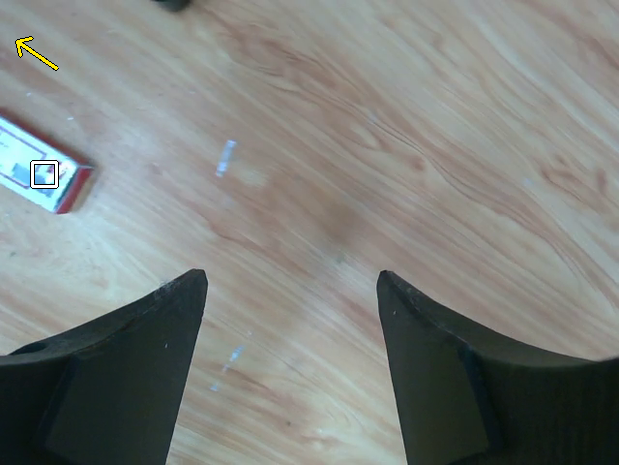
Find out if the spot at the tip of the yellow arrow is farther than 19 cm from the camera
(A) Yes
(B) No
A
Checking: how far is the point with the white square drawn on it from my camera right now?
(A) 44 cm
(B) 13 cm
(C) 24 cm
C
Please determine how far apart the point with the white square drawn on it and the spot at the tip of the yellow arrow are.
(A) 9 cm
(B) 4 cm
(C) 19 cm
A
